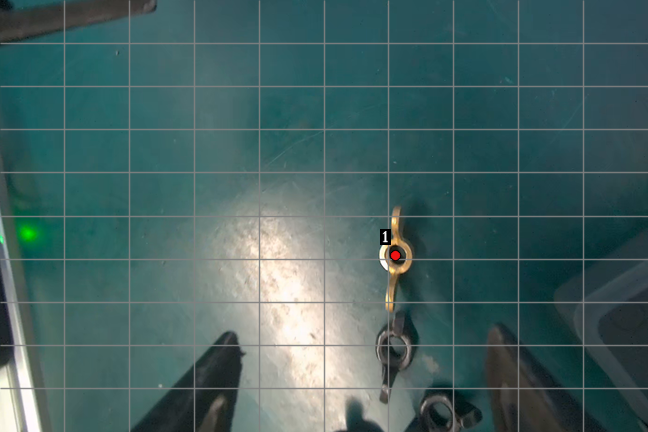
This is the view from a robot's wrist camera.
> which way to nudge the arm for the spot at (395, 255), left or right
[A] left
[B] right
[B]
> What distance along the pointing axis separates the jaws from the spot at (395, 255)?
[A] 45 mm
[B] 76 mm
[B]
